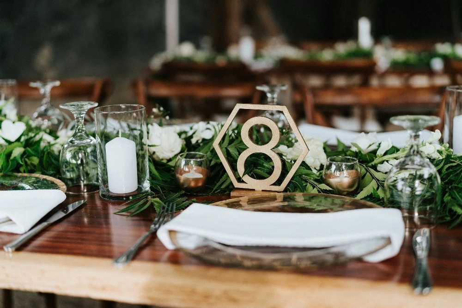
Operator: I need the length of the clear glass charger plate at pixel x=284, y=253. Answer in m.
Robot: 0.290 meters, roughly.
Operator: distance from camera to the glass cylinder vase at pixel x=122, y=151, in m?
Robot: Close to 1.196 meters.
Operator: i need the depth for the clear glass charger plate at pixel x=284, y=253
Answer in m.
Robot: 0.965 meters, roughly.
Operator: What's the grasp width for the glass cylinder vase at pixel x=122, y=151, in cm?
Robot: Something like 8.3 centimeters.
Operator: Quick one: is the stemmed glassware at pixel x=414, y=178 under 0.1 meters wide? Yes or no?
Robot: yes
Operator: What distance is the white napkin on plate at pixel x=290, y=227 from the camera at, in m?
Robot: About 1.026 meters from the camera.
